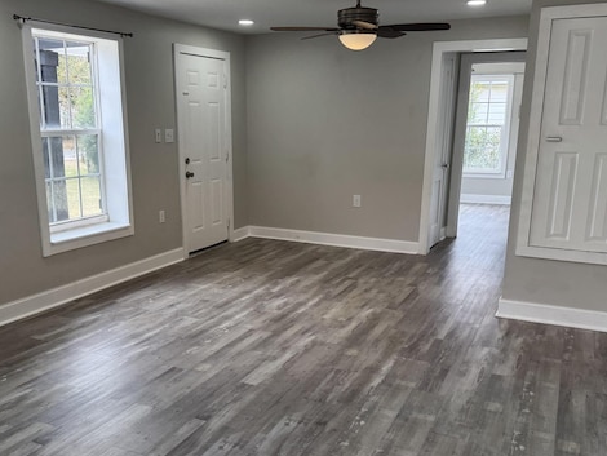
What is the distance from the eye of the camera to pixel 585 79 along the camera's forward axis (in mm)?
3676

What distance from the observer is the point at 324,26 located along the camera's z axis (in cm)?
558

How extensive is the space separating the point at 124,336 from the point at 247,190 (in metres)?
3.45

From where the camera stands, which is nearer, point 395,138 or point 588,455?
point 588,455

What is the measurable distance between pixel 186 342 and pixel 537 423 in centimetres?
210

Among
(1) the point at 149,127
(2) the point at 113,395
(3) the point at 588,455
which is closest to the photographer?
(3) the point at 588,455

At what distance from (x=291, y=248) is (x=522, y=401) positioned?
12.3 ft

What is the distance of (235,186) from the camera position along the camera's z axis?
6.65 metres

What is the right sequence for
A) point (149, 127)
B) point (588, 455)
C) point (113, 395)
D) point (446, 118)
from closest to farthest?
point (588, 455), point (113, 395), point (149, 127), point (446, 118)

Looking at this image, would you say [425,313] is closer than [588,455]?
No

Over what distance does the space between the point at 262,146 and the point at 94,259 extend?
272 cm

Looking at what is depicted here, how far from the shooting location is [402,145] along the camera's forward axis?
5.98 metres

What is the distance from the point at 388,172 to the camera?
6.11 meters

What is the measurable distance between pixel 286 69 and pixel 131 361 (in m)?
4.16

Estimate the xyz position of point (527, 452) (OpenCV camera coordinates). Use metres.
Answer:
(0.98, 0.98, 2.43)

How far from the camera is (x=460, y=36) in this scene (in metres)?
5.52

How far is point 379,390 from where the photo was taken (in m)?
2.98

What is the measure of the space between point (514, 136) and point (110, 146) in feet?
23.3

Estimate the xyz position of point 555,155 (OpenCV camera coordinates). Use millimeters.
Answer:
(1681, -478, 3810)

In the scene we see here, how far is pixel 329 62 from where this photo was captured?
20.3 feet

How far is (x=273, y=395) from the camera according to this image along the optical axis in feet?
9.51

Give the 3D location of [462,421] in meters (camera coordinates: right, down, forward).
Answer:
(0.77, 0.94, 2.68)

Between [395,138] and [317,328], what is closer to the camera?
[317,328]
